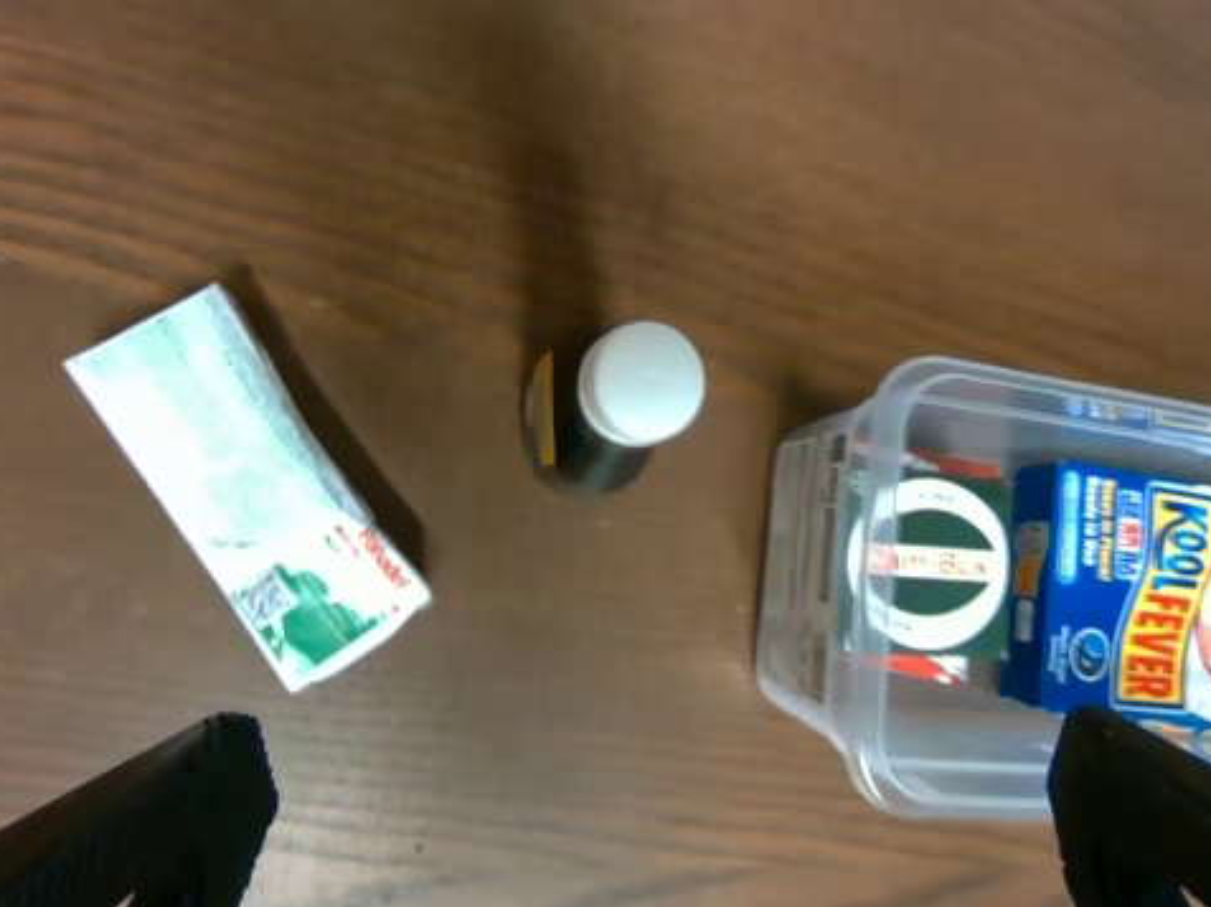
Ranking the white-and-green packet seen at column 250, row 522 and the small dark bottle seen at column 630, row 400 by depth, the farther comes out as the white-and-green packet.
The real width of the white-and-green packet seen at column 250, row 522 is roughly 4.7 cm.
The true length of the white-and-green packet seen at column 250, row 522, not its pixel size, is 12.0 cm.
